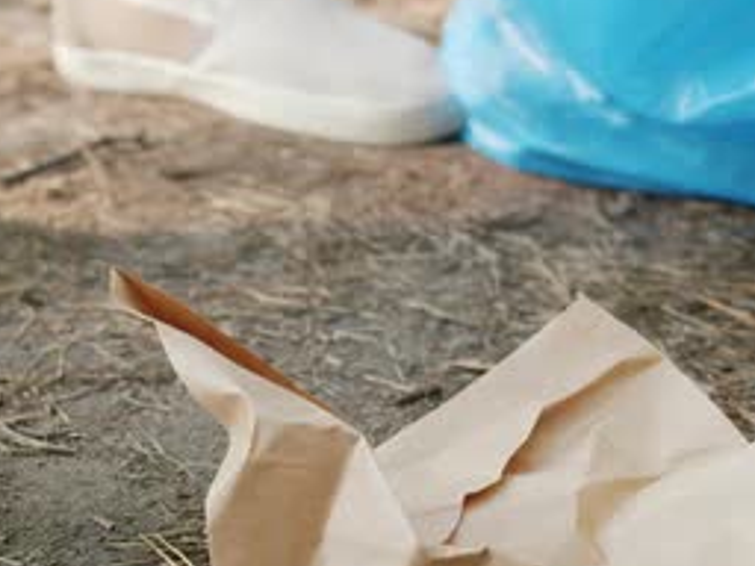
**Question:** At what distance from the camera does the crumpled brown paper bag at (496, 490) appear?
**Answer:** about 106.9 centimetres

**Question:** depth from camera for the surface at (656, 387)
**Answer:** about 110.2 centimetres

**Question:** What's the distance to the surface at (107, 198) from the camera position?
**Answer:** about 148.2 centimetres

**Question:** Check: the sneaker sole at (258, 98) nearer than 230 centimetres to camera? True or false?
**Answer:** true

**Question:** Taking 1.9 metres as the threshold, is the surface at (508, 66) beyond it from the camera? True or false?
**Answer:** false

